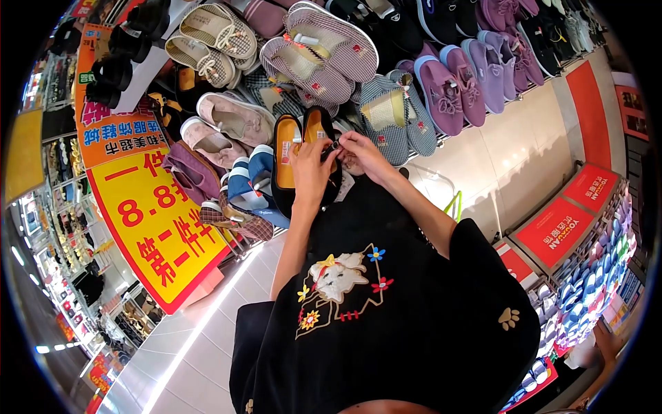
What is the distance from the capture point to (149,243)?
0.411m

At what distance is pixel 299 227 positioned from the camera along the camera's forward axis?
408 millimetres

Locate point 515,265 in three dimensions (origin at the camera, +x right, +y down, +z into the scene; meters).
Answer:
(1.358, 0.463, 1.078)

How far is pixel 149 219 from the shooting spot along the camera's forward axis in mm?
447

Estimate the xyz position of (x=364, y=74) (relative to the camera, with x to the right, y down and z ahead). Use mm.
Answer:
(69, -282, 400)

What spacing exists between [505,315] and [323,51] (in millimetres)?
530

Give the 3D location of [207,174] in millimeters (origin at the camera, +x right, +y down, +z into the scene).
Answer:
(-377, -88, 555)

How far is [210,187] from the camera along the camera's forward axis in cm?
57.2

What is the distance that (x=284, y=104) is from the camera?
0.555 metres

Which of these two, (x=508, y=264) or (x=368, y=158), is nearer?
(x=368, y=158)

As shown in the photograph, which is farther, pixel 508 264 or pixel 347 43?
pixel 508 264

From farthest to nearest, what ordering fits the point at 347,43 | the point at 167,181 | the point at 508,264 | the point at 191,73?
the point at 508,264 > the point at 167,181 > the point at 191,73 > the point at 347,43

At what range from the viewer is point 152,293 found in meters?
0.347

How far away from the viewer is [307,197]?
40.3 cm

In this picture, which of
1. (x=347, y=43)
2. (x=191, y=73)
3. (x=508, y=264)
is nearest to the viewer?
(x=347, y=43)

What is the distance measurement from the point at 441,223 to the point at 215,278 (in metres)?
0.667

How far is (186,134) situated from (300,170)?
10.94 inches

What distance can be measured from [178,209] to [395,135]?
2.309 feet

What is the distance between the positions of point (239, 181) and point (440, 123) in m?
0.535

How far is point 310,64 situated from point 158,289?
65.8 centimetres

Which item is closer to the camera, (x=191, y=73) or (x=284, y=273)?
(x=284, y=273)

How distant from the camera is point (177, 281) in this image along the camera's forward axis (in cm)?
44.2

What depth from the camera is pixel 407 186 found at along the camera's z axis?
0.413 m
